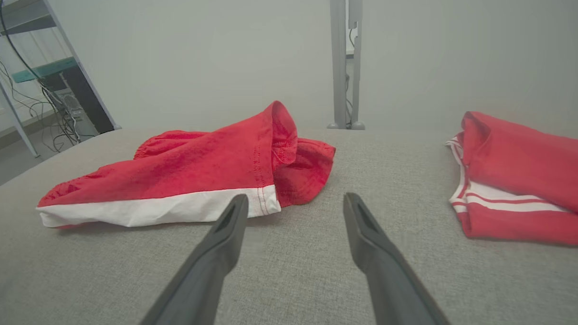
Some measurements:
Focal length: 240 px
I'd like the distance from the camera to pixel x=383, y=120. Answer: Its depth is about 68.9 centimeters.
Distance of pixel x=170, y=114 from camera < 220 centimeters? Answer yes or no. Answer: Yes
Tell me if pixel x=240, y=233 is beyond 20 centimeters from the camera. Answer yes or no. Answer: No
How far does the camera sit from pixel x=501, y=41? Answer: Somewhere near 52.1 centimeters.
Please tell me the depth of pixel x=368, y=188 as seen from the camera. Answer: Roughly 26.3 centimeters from the viewpoint.
